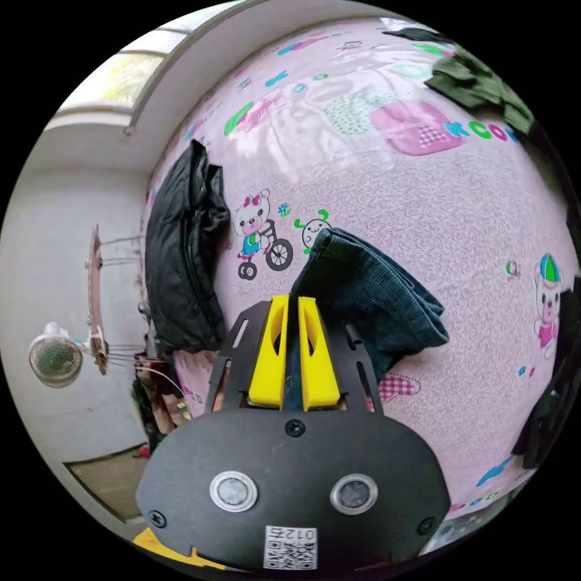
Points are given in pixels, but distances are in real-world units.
The Euclidean distance from the point at [277, 271] to the point at [273, 262] measures 1.8 cm.
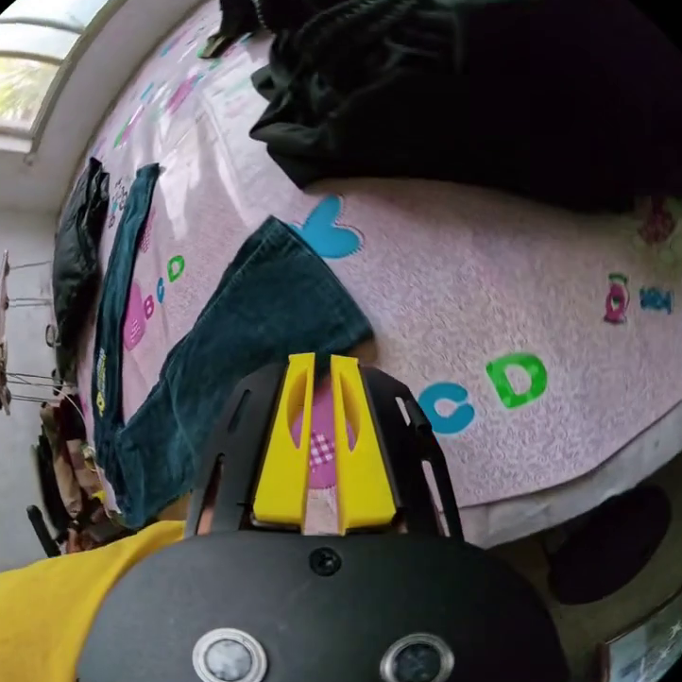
The Euclidean distance from the point at [151, 218] to the point at [103, 399] measures 52.8 cm.
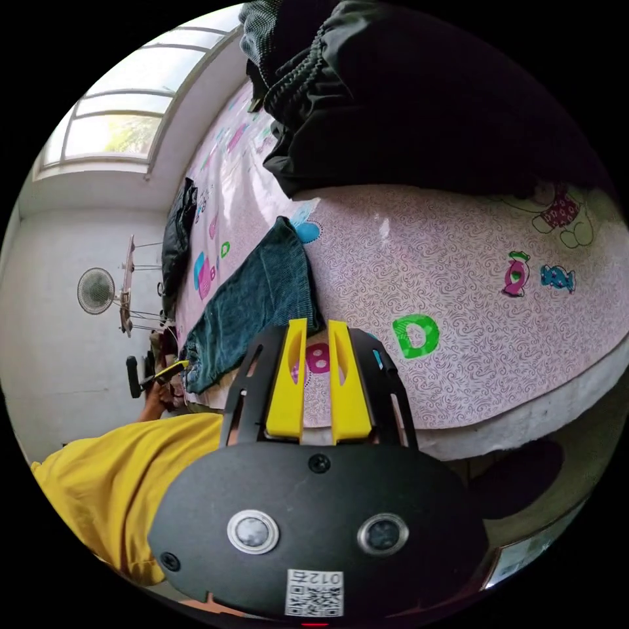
The Euclidean distance from the point at [398, 278] to the point at [258, 263] measures 24.1 cm.
